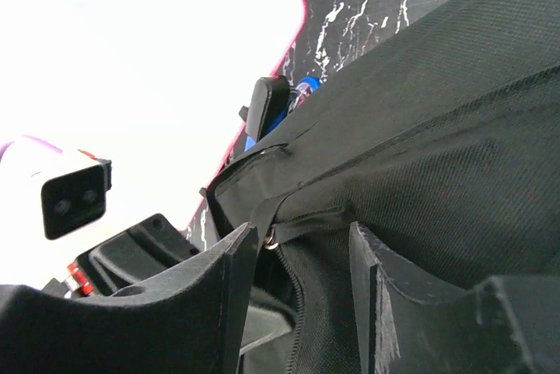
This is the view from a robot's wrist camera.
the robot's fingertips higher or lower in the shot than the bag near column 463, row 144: lower
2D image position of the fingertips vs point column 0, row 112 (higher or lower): lower
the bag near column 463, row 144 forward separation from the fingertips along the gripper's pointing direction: 6 mm
